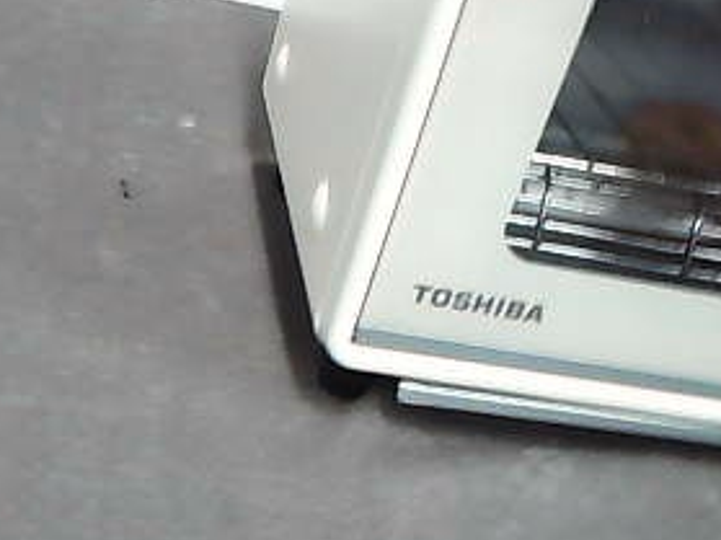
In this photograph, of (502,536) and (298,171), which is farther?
(298,171)

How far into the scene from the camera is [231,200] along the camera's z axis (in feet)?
1.60

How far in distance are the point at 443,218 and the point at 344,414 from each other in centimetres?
8.1

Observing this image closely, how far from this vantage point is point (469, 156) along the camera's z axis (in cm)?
32.2

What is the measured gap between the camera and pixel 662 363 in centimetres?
37.1

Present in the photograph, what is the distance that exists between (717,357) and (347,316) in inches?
4.64

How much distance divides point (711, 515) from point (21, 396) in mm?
222

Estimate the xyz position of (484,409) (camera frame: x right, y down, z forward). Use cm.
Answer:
(3.8, 4.4, 36.7)

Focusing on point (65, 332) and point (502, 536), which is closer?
point (502, 536)

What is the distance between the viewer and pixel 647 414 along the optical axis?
379mm

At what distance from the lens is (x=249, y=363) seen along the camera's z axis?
38.6cm

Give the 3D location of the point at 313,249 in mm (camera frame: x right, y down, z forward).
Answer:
(-15, -7, 376)

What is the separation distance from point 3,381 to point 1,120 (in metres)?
0.19

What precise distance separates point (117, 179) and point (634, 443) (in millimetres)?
226

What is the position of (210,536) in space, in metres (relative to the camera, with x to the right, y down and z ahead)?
(-0.040, 0.071, 0.310)

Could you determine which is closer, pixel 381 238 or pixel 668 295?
pixel 381 238

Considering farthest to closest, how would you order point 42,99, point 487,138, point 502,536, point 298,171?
1. point 42,99
2. point 298,171
3. point 502,536
4. point 487,138

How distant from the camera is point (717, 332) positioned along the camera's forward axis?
0.37 metres

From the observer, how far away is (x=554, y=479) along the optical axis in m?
0.38

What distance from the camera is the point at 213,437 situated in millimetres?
346

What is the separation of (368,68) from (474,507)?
134 mm

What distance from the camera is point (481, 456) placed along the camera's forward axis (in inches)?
14.85

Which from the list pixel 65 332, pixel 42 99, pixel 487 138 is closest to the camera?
pixel 487 138
